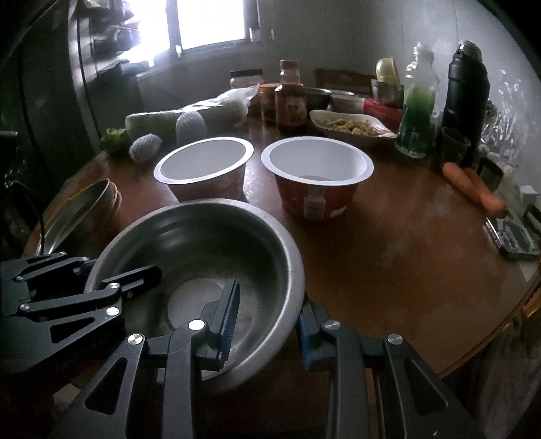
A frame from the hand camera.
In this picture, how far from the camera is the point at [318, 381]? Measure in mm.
103 millimetres
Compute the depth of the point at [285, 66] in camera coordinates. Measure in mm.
292 millimetres
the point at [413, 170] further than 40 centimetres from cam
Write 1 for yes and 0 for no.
0
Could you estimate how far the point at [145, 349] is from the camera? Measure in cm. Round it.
6 centimetres
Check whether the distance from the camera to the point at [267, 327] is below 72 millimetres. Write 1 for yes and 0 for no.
0
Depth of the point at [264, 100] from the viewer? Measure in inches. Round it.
16 inches
